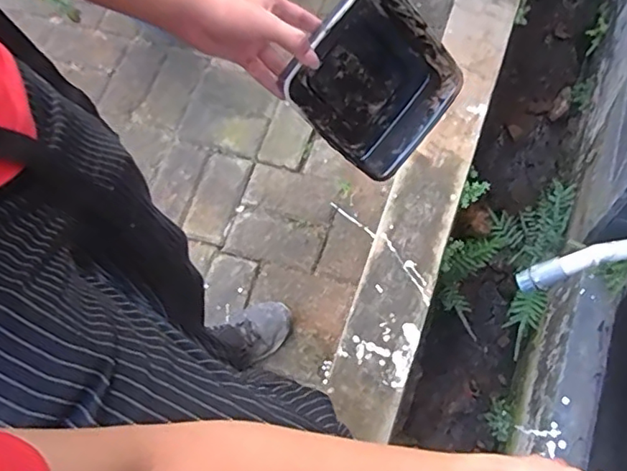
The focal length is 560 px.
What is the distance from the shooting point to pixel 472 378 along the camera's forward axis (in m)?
1.500

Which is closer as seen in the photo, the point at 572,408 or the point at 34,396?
the point at 34,396

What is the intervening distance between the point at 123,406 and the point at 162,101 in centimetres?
116.1

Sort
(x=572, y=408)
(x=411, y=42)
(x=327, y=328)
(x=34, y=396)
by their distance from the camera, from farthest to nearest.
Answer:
1. (x=327, y=328)
2. (x=572, y=408)
3. (x=411, y=42)
4. (x=34, y=396)

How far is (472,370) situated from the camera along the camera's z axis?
151.2 cm

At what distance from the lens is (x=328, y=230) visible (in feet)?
4.150

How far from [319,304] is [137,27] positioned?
866 mm

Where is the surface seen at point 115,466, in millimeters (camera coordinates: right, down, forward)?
(-104, 127, 334)

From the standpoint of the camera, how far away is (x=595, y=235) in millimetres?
905

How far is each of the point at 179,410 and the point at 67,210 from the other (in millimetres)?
215

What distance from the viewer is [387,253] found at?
1023 mm

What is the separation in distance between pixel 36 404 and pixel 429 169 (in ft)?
2.660

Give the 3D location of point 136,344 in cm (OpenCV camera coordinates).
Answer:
(-12.2, 8.0, 44.3)

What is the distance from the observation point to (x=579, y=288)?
3.217ft

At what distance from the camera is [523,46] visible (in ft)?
6.030

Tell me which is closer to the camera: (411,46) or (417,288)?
(411,46)

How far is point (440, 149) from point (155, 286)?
60.2 centimetres

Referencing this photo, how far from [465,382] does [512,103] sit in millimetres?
919

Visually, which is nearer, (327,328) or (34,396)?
(34,396)

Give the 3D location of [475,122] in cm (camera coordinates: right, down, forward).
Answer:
(32.5, -22.3, 107.0)

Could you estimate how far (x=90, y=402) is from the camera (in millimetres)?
401

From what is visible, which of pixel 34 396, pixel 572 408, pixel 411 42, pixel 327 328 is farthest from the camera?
pixel 327 328

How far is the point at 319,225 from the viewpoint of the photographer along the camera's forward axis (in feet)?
4.130
